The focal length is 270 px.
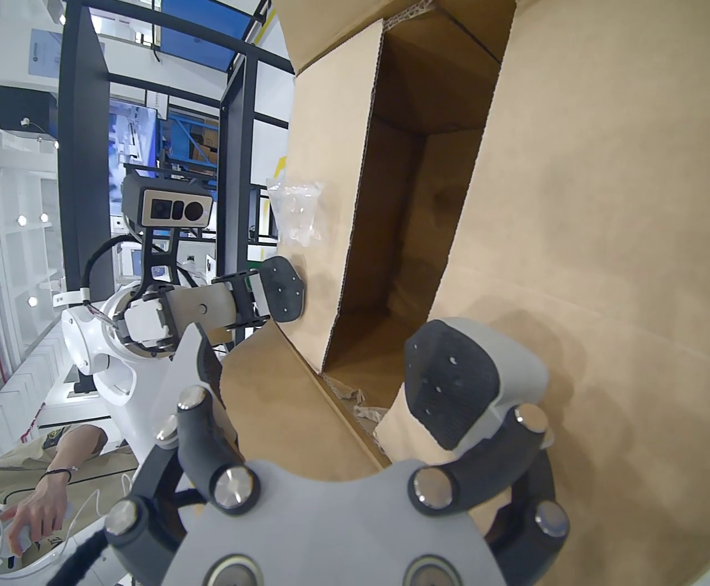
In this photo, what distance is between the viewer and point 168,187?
8.31 inches

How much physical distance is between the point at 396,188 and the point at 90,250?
0.723 meters

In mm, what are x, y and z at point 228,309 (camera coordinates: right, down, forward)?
(-99, 7, 230)

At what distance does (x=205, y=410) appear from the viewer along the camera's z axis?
2.99 inches

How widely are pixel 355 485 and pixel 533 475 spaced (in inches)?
2.08

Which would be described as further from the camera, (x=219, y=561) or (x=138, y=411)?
(x=138, y=411)

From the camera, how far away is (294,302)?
0.232 m

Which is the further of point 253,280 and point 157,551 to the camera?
point 253,280

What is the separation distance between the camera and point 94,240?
0.649 m

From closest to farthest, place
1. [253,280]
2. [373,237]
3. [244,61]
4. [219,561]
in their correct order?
1. [219,561]
2. [253,280]
3. [373,237]
4. [244,61]

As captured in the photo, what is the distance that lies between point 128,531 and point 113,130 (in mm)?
3766

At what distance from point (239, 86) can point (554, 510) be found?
959mm

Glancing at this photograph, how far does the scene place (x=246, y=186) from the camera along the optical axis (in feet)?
2.077

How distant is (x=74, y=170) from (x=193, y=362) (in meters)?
0.701

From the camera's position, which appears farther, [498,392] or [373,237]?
[373,237]

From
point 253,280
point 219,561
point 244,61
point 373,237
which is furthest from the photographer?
point 244,61

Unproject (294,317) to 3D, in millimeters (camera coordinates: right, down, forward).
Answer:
(-43, 15, 234)

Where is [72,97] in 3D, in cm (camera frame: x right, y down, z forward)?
(-52.9, -40.6, 46.6)

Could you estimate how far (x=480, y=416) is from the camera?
0.074 metres

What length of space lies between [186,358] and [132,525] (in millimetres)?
47

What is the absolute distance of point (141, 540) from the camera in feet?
0.198

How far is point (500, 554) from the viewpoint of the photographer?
0.198 ft

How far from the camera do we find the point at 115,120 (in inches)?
97.57
